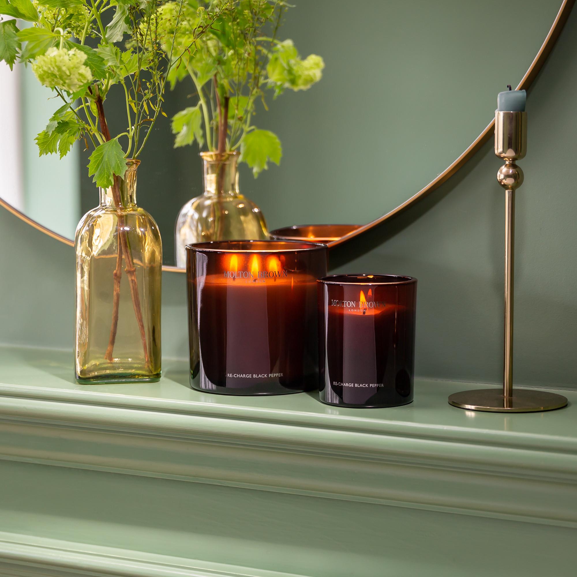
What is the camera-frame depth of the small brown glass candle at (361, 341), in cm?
176.1
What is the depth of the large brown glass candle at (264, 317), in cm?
180.1
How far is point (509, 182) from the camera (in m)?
1.766
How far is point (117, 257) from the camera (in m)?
1.855
